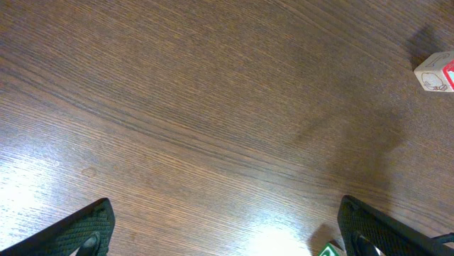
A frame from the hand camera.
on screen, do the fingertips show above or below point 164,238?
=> above
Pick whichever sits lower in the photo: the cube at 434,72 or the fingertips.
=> the fingertips
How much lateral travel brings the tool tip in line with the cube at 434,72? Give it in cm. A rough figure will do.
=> right 21 cm
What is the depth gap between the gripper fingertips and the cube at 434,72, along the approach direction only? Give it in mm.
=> approx. 162 mm
